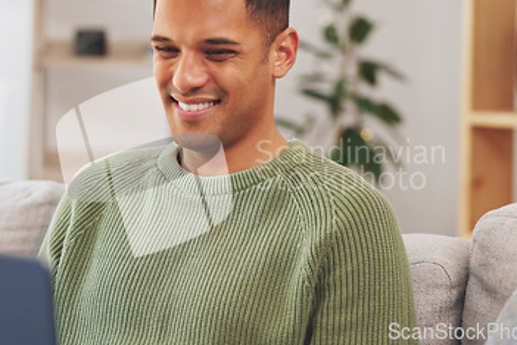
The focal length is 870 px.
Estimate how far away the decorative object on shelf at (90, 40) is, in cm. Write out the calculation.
Endpoints: (73, 42), (107, 42)
Physical size ≈ 14.3 cm
Apparent size = 107 - 73 = 34 px
Distance = focal length * physical size / apparent size = 870 * 14.3 / 34 = 365.9 cm
